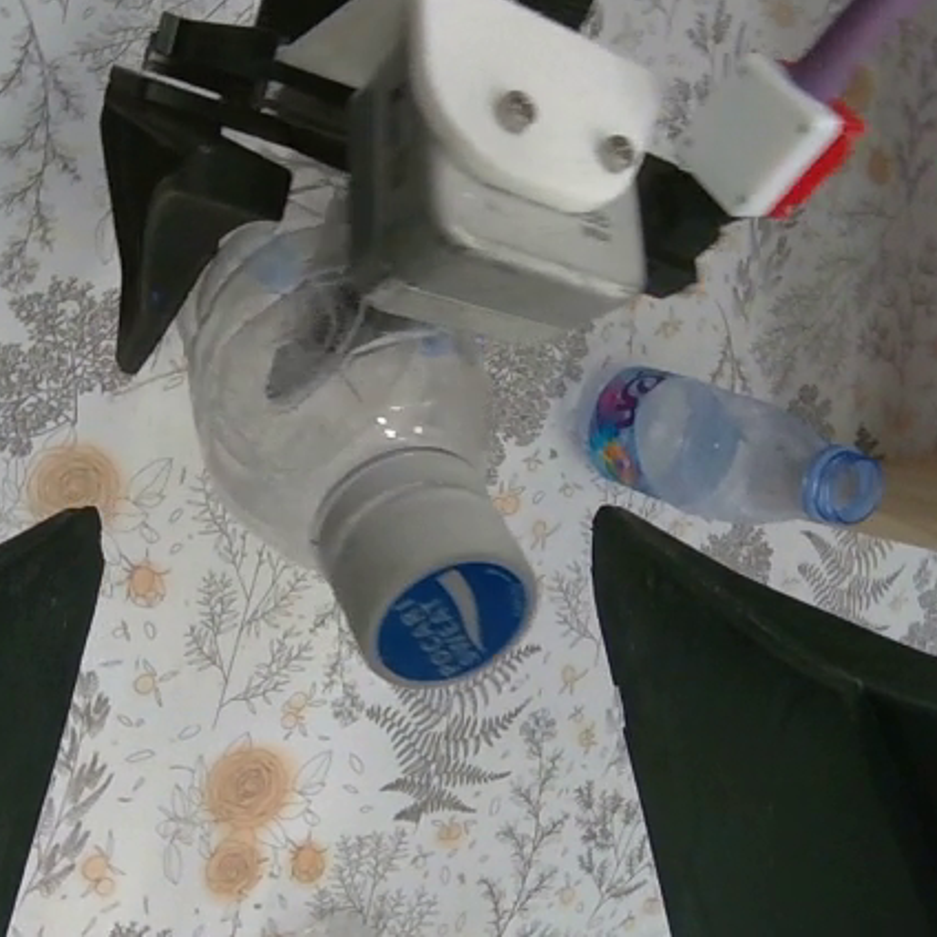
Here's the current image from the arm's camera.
If the camera panned right, would the bottle @ 721,456's distance from the centre of the view grow? No.
Turning the photo 90 degrees so its right edge becomes the bottom, would the bottle @ 721,456 be above or below the gripper? Below.
Under the rule 'ignore the cap @ 427,571 unless it is the nearer of it and the bottle @ 721,456 to the lens', is the cap @ 427,571 ignored? No.
